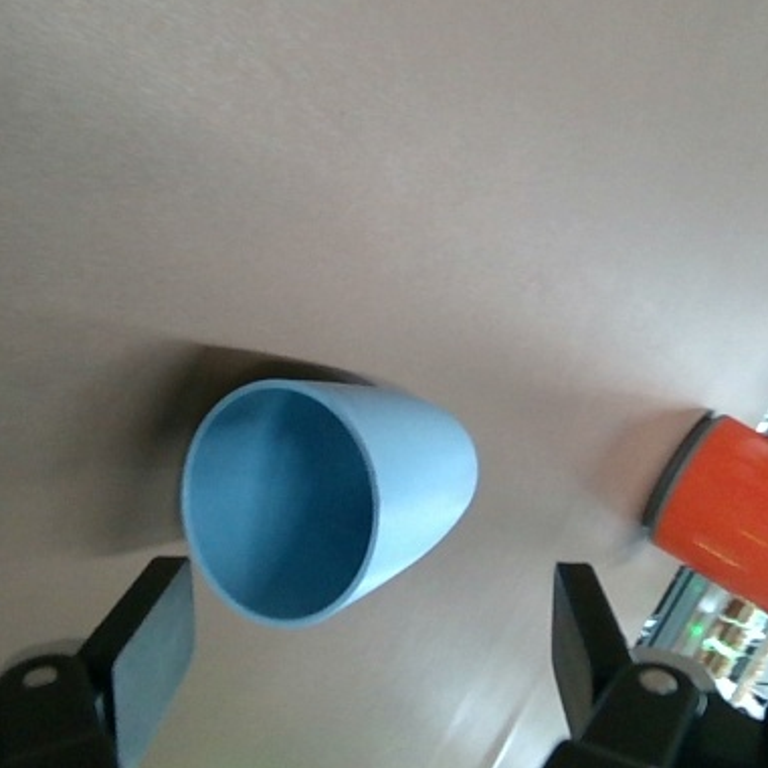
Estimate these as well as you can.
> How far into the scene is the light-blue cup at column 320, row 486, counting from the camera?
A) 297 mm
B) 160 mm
A)
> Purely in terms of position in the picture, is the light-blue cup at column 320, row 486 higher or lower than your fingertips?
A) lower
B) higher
B)
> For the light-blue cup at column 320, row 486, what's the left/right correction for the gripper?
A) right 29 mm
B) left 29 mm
B)
